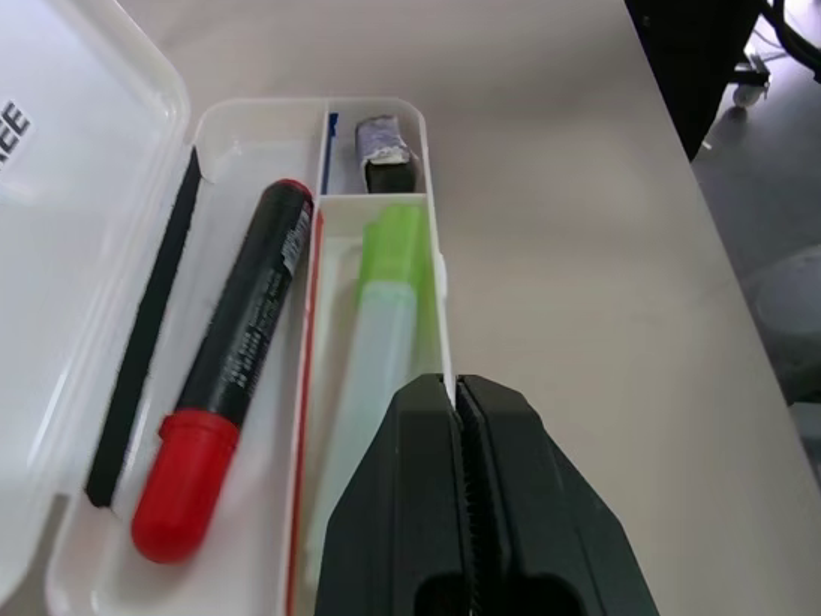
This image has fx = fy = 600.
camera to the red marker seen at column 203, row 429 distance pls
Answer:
Around 14.3 cm
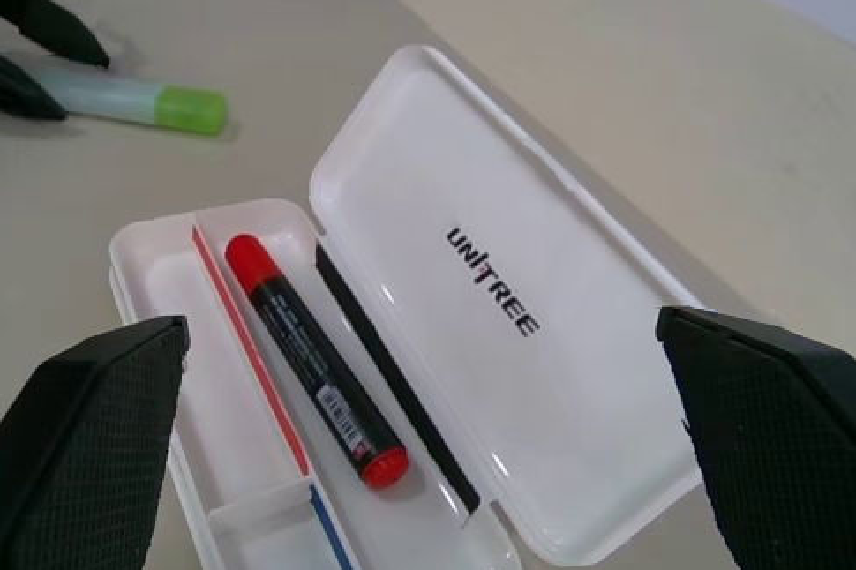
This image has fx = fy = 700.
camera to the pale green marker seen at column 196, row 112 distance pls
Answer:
Around 37.1 cm
